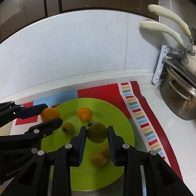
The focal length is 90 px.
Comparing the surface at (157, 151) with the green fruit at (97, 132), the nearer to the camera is the green fruit at (97, 132).
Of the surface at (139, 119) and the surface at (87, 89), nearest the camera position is the surface at (139, 119).
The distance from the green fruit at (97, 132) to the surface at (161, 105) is 10.0 in.
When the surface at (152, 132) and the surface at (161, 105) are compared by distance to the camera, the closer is the surface at (152, 132).
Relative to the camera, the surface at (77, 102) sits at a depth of 9.6 in.
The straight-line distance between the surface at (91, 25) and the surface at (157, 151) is 13.1 in.
